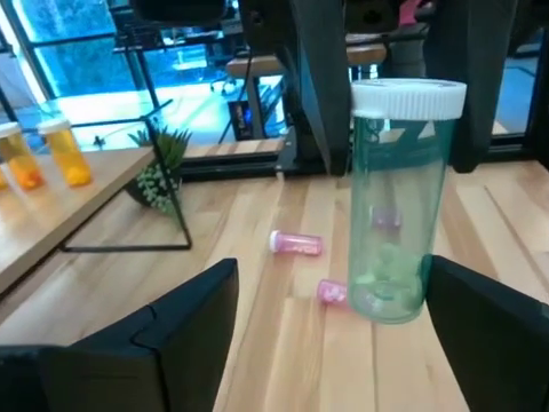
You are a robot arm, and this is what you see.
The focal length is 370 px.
Question: What's the camera depth reading for the pale green bottle at x=397, y=200? A rough figure will do.
Answer: It's roughly 3 inches from the lens.

Question: Work out how far the pale green bottle at x=397, y=200 is from the spot at x=203, y=112. A rough figure will do.
Answer: Estimated: 154 inches.

Question: Of the spot at x=197, y=161 and the spot at x=151, y=227, which sits deeper in the scene?
Answer: Farther: the spot at x=197, y=161

Question: Estimate the camera's range to the spot at x=203, y=112. A rough figure will do.
Answer: I'd estimate 150 inches.

